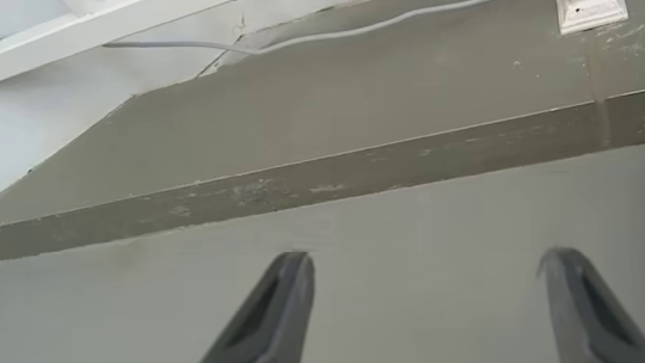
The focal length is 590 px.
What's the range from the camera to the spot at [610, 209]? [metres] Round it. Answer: 0.54 metres
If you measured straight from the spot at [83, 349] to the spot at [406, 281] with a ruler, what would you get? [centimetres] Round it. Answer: 44 centimetres
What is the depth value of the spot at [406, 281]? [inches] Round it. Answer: 24 inches
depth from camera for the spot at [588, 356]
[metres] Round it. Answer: 0.08 metres
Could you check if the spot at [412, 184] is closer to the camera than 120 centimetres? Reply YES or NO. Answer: YES
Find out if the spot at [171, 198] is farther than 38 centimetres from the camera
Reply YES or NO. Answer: YES
